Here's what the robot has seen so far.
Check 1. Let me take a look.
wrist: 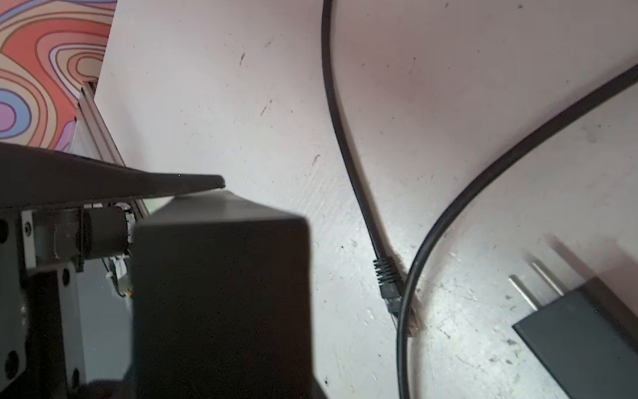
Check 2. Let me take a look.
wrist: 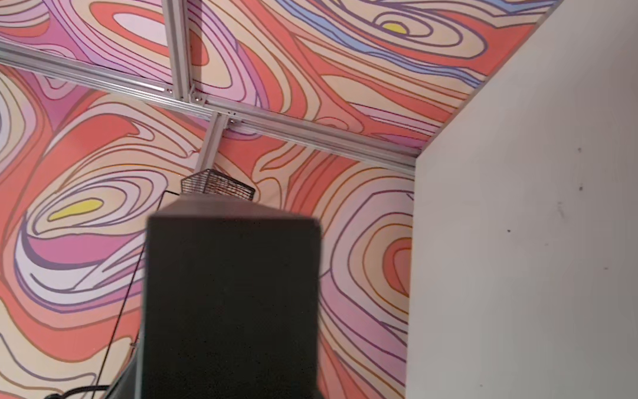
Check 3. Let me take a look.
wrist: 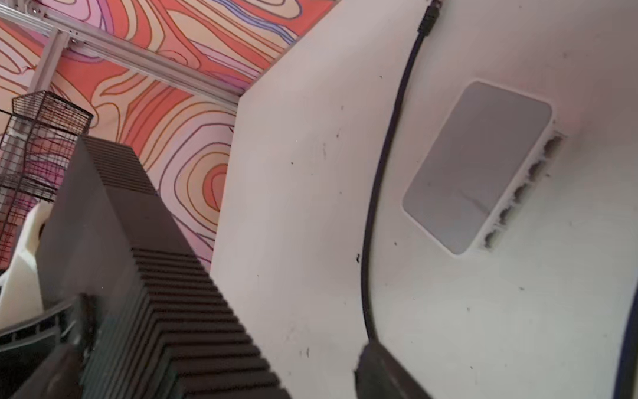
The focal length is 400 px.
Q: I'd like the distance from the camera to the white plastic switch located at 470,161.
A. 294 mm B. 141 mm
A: A. 294 mm
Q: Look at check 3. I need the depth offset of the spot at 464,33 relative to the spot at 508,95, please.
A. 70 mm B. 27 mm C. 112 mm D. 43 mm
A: A. 70 mm
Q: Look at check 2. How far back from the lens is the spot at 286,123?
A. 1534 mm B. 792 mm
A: B. 792 mm
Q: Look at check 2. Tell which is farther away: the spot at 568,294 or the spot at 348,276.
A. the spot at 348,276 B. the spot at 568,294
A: A. the spot at 348,276
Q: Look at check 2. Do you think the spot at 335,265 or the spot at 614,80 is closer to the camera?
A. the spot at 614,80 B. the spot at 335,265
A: A. the spot at 614,80
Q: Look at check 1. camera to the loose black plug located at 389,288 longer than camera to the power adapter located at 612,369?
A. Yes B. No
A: A. Yes
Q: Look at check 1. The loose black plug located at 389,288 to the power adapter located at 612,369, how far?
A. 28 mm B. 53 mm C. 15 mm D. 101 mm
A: D. 101 mm
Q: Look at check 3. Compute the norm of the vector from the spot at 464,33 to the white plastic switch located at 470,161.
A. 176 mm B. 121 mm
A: B. 121 mm
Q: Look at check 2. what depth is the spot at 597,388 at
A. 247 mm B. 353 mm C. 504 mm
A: B. 353 mm
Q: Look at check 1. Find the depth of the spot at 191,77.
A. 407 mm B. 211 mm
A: A. 407 mm
